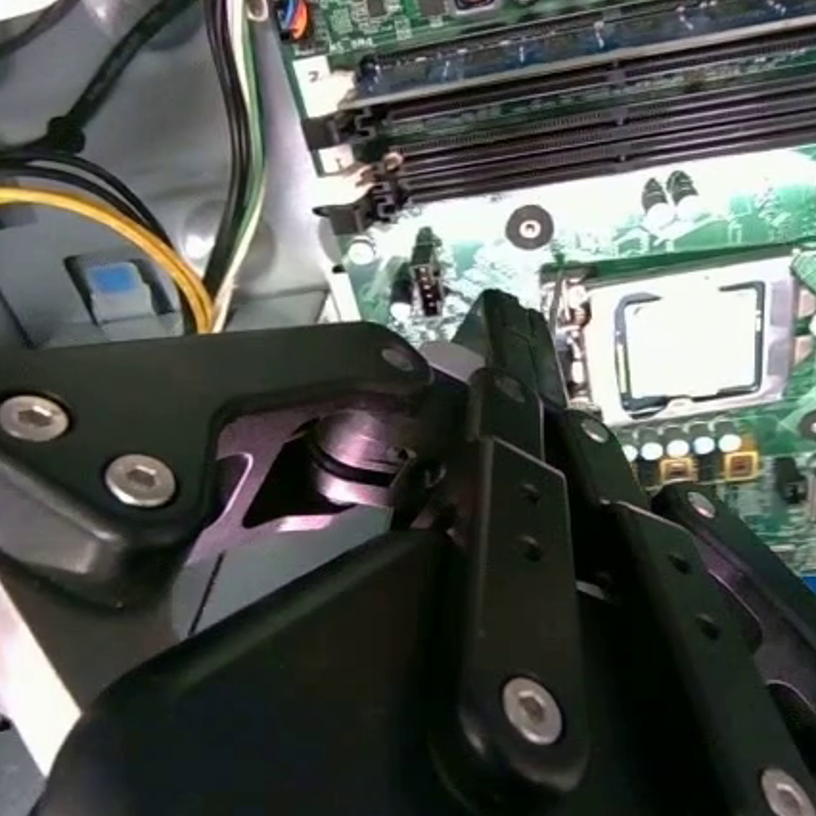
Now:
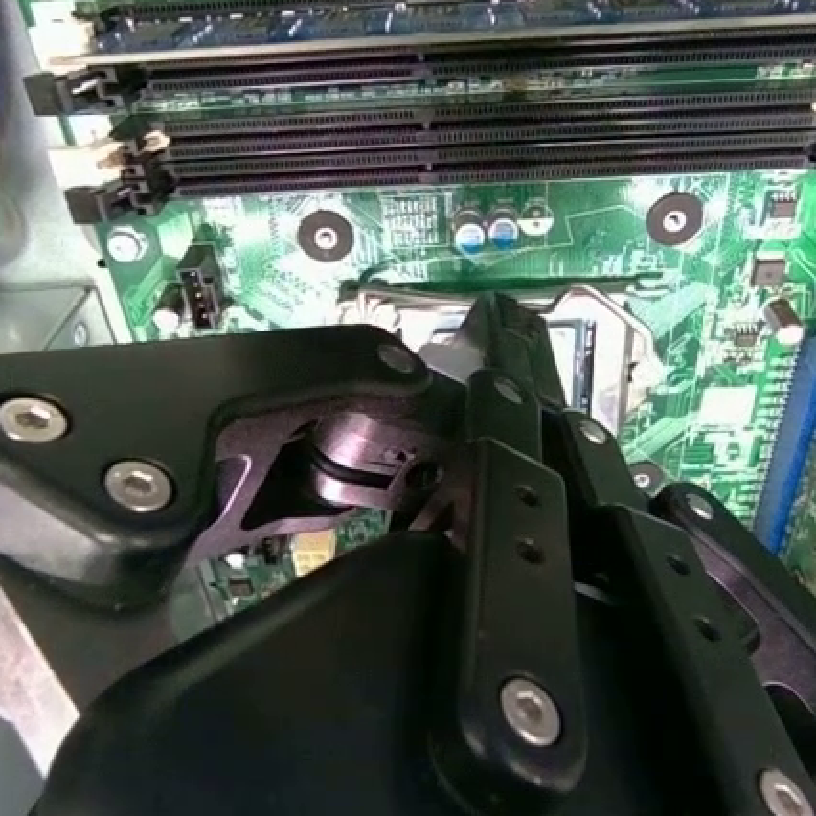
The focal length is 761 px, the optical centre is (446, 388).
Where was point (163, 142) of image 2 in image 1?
[398, 161]
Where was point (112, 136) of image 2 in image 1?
[362, 161]
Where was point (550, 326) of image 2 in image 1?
[732, 287]
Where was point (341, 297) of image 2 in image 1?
[544, 280]
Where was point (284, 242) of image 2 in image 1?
[494, 236]
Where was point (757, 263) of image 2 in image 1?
out of view
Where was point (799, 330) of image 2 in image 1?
out of view
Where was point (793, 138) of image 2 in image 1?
out of view
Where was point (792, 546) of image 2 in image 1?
out of view
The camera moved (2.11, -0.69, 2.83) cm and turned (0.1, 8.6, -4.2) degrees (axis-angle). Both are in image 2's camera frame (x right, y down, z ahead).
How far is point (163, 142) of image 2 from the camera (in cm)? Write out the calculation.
In image 1: (398, 161)
Lens distortion: small
Corrected for the turn = (398, 161) rotated by (-0.1, -8.6, 4.2) degrees = (299, 151)
Disparity in x = 299 - 163 = 136 px
Pixels from centre = 299 - 446 = -147 px
Depth = (focal length * move right - pixels from centre * move ahead) / disparity = (761 * 2.11 - (-147) * 2.83) / 136 = (1605.71 - (-416.01)) / 136 = 2021.72 / 136 = 14.9 cm
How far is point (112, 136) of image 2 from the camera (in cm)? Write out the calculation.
In image 1: (362, 161)
Lens distortion: small
Corrected for the turn = (362, 161) rotated by (-0.1, -8.6, 4.2) degrees = (261, 146)
Disparity in x = 261 - 112 = 149 px
Pixels from centre = 261 - 446 = -185 px
Depth = (focal length * move right - pixels from centre * move ahead) / disparity = (761 * 2.11 - (-185) * 2.83) / 149 = (1605.71 - (-523.55)) / 149 = 2129.26 / 149 = 14.3 cm
